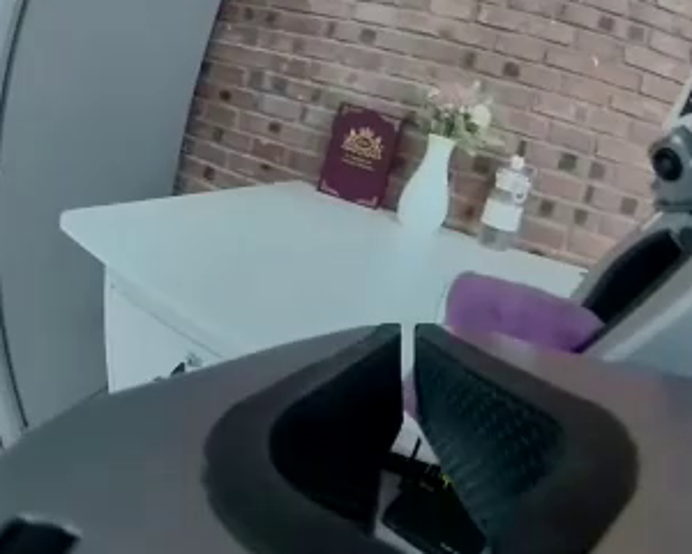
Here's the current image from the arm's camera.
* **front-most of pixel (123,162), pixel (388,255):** pixel (388,255)
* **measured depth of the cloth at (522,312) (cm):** 13.1
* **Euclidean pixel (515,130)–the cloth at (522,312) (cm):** 71.2
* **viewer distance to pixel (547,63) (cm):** 59.5
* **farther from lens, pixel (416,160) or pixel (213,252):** pixel (416,160)
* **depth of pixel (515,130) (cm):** 67.6
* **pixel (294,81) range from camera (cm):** 80.4
